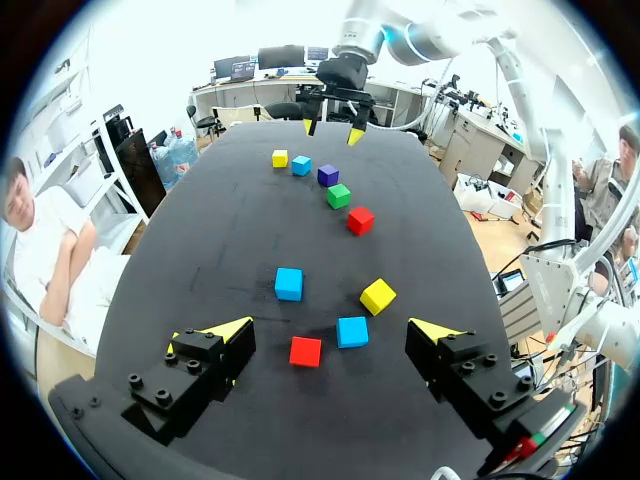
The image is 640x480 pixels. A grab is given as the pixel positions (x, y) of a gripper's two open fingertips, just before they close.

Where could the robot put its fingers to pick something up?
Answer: [[319, 206], [354, 194]]

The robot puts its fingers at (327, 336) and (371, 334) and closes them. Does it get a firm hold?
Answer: Yes

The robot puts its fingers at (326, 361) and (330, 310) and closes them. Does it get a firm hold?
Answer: No

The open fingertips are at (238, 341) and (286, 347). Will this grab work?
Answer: No

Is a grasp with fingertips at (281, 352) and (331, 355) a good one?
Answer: Yes

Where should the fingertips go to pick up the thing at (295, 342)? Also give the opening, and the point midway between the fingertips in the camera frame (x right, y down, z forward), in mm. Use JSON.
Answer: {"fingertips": [[283, 351], [329, 356]], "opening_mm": 52, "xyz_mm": [-27, 125, 216]}

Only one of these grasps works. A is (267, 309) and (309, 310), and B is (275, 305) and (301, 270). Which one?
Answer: B

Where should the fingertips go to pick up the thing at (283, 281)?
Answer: [[271, 286], [310, 290]]

